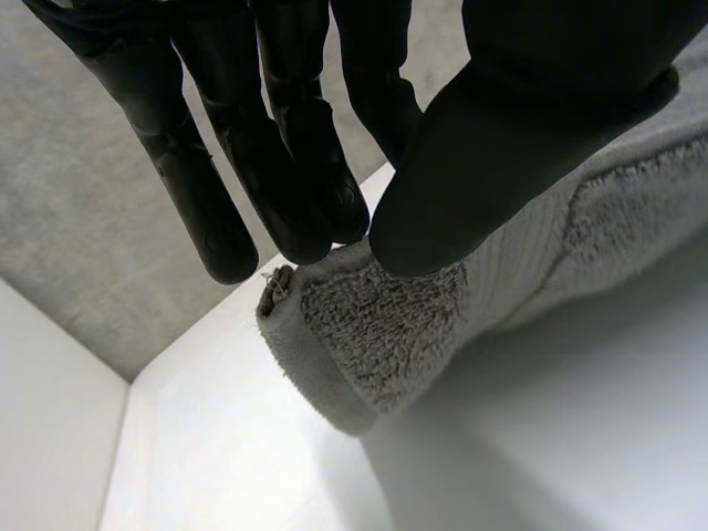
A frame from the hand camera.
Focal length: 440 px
Between point (632, 424) and point (312, 491), the one that lies farther from the camera is point (312, 491).
In this image, the depth of point (148, 281) is roughly 73 cm.
Of point (59, 41) and point (326, 503), the more distant from the viewpoint is point (59, 41).
The depth of point (599, 506) is 19 cm.
Point (599, 506) lies at a distance from point (148, 281) of about 71 cm.
The depth of point (68, 245) is 67 cm.
